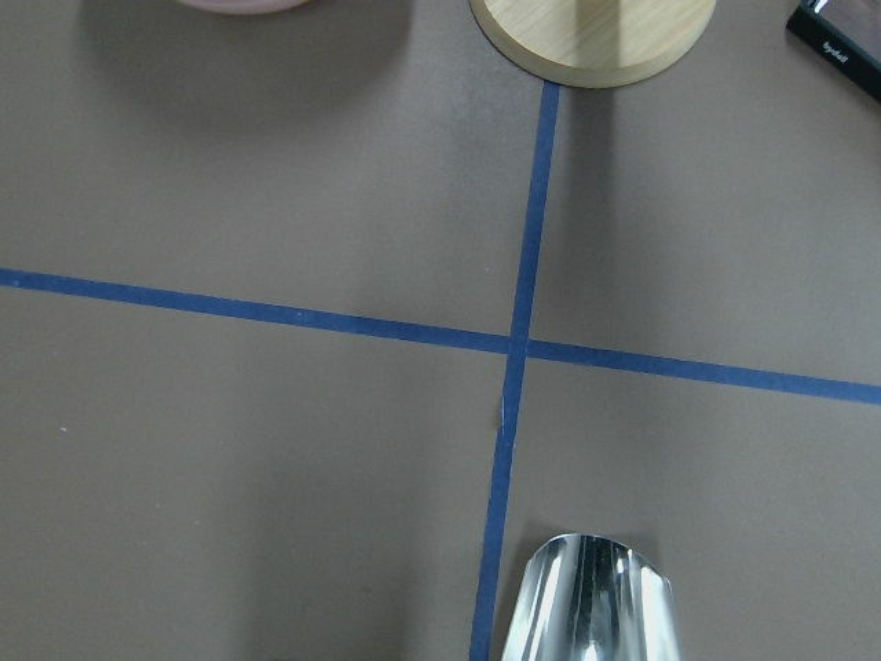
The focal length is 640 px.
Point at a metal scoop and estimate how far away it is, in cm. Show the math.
Position in the image: (595, 602)
Endpoints: (518, 597), (671, 597)
Size in the image = 671 - 518 = 153 px
Physical size: about 7.9 cm
Distance from the camera = focal length * physical size / size in the image = 640 * 7.9 / 153 = 33.0 cm
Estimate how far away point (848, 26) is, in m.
0.366
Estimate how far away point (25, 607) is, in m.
0.339
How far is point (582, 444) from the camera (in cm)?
34.7
